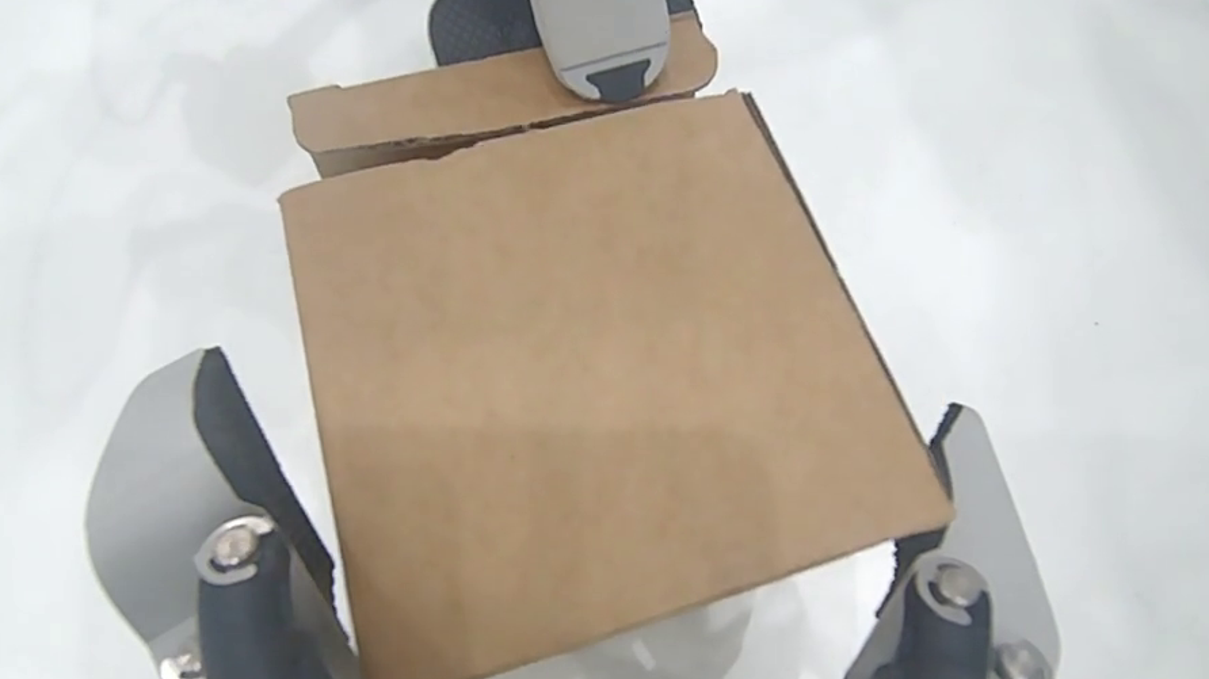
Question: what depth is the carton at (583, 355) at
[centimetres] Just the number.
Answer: 9.8

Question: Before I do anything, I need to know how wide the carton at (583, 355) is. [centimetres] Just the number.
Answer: 8.4

